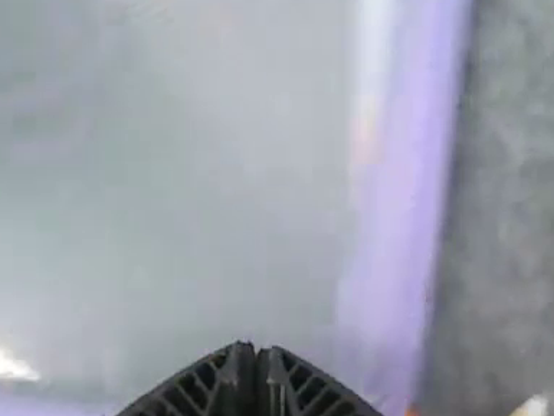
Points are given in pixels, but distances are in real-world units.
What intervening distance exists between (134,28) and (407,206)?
84mm

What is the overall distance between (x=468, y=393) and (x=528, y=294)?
3.2 cm

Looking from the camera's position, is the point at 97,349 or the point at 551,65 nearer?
the point at 97,349

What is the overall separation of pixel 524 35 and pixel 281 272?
0.095 meters

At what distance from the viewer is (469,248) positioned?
0.174 meters

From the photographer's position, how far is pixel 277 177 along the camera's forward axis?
17.1cm

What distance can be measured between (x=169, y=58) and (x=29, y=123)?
0.125 feet

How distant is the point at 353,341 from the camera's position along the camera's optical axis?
167 mm

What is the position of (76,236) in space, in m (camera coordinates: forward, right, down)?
(0.163, -0.050, 0.007)

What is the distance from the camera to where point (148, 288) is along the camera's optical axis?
164 millimetres

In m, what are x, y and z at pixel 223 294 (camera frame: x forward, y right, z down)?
(0.165, -0.014, 0.022)

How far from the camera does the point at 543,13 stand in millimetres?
185

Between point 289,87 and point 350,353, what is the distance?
0.236 ft

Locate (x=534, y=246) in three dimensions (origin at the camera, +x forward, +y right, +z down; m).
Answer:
(0.176, 0.071, 0.011)

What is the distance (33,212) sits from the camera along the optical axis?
0.535 ft

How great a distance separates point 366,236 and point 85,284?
7.2 cm

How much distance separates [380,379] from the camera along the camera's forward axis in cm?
16.7

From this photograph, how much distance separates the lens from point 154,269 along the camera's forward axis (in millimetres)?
164

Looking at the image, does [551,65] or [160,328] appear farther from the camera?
[551,65]

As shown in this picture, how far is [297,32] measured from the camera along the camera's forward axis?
17.6 centimetres
